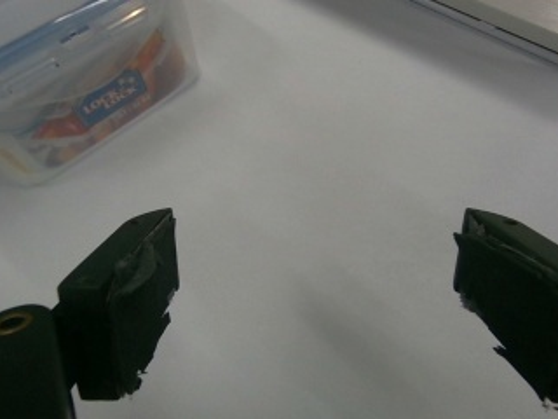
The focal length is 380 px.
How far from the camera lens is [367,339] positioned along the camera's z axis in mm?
153

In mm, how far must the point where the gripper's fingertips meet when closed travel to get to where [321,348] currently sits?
63

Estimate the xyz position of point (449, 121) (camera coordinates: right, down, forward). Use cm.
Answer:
(9.1, -4.7, 20.1)

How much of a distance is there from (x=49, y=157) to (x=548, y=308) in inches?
8.22

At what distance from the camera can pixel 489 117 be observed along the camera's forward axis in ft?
0.660

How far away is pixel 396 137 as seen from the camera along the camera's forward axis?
19.8 cm

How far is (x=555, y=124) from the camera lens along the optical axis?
0.197m

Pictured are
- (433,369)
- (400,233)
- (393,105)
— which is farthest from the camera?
(393,105)

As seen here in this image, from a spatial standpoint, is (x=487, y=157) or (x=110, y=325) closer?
(x=110, y=325)

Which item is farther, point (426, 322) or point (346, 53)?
point (346, 53)

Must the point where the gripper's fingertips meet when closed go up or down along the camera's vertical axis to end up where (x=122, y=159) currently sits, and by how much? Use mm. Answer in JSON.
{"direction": "up", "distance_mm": 32}

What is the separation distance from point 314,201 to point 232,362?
0.263 feet

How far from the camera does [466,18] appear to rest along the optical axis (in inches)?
8.93

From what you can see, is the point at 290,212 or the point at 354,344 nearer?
the point at 354,344

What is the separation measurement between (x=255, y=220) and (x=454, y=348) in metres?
0.100

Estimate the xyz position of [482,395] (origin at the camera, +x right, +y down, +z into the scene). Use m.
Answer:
(0.077, 0.070, 0.141)

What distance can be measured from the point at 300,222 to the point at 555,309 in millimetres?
119

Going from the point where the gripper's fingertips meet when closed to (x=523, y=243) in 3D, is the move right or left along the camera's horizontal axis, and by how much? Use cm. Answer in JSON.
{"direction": "right", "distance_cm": 3.9}

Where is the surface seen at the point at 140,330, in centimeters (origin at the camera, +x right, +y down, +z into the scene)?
(-2.7, 2.3, 7.3)

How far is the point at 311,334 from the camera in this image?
154 millimetres

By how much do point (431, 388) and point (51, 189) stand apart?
0.637ft

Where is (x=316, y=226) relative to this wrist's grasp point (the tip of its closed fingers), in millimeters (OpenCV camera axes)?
(7, 1, 65)

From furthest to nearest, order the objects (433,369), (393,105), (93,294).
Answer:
(393,105)
(433,369)
(93,294)

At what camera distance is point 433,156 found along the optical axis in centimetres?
19.2

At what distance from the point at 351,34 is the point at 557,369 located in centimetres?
21.9

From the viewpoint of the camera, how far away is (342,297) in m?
0.161

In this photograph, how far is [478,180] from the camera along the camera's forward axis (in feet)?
0.603
